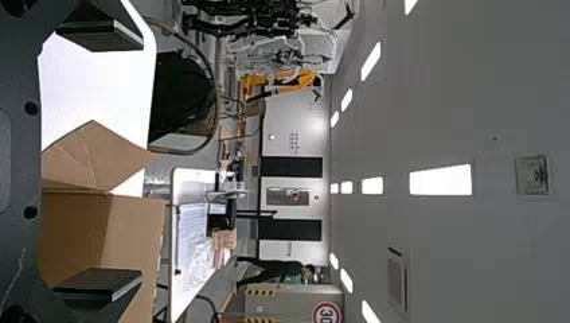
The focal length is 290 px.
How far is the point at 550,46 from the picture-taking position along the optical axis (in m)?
1.762

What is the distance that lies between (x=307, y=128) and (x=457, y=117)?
19.126 ft

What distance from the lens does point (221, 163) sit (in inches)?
188.26

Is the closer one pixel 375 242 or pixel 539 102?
pixel 539 102

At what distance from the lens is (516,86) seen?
6.580 feet

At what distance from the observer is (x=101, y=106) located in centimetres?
50.5

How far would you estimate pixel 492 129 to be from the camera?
2231 mm

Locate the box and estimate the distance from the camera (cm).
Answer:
(73, 221), 35.1 cm

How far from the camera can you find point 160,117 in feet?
4.182

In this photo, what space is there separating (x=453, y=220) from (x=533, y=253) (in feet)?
2.881

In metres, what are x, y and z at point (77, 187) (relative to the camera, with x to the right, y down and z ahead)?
(-0.230, 0.030, 0.318)

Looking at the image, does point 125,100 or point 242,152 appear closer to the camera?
point 125,100

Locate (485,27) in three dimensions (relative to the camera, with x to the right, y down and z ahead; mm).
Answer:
(1643, -1089, 2359)

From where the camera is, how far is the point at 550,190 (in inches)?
67.81

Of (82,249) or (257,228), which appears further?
(257,228)

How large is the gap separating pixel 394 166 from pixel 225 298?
169.10 inches

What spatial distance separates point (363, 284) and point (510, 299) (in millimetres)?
3961

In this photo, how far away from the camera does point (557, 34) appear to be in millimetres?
1723
